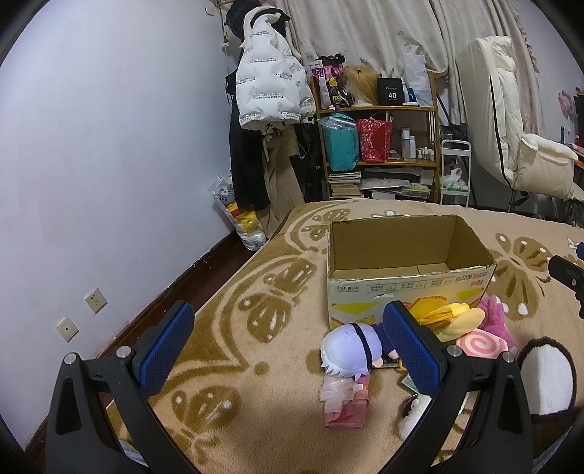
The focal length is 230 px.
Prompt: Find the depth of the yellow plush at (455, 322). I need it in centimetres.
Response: 19.1 cm

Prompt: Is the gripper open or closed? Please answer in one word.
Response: Open

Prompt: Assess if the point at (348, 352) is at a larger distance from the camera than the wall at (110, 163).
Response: No

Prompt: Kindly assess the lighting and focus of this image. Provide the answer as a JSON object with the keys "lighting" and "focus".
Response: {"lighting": "bright", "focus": "sharp"}

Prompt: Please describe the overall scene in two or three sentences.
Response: The photo shows an indoor room in which a cardboard box and several colourful, soft-looking items rest on a tan surface with a brown floral pattern. Behind them are a shelf holding bags and other belongings, hanging garments including a white puffer jacket, and pale curtains. Black gripper parts with blue pads extend into the foreground from the lower edge.

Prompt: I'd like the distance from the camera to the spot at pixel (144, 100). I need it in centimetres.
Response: 78.3 cm

